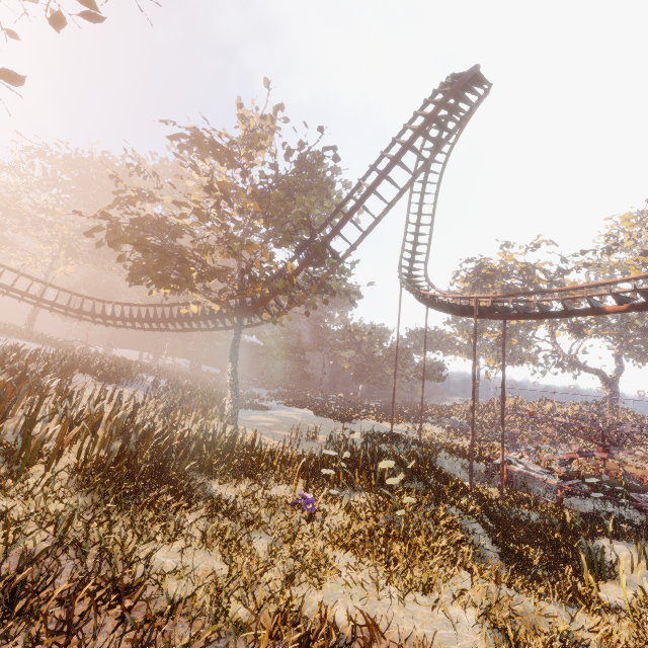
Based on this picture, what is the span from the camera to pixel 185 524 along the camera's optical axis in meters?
6.49

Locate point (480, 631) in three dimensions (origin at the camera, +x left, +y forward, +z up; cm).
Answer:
(-236, 489, -464)

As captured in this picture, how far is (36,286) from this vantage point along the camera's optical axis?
63.3 m

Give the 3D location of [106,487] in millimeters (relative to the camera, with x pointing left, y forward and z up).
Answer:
(4247, 6336, -3198)

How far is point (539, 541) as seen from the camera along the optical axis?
459 inches

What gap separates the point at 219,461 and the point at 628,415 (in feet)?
182

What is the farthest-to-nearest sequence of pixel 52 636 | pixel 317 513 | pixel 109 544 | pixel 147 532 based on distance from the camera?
pixel 317 513, pixel 147 532, pixel 109 544, pixel 52 636

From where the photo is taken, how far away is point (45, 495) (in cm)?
550

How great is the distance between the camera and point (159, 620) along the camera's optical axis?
148 inches

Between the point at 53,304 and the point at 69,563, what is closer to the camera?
the point at 69,563

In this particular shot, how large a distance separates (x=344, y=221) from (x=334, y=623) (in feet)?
50.3

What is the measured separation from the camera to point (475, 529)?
9.67m

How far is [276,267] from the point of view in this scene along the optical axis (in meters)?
17.6

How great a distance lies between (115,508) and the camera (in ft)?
18.6

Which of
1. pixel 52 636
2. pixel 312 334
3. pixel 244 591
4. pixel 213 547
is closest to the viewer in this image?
pixel 52 636

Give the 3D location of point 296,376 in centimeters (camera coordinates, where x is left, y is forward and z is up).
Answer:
(675, 7850, -1263)

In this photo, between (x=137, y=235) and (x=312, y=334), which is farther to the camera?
(x=312, y=334)

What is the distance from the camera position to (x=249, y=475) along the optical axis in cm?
1096

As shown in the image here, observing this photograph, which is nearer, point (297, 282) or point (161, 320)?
point (297, 282)

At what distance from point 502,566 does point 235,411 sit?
1570cm

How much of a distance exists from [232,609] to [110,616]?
4.93ft

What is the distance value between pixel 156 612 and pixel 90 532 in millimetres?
2102

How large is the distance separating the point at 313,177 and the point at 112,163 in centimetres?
3515
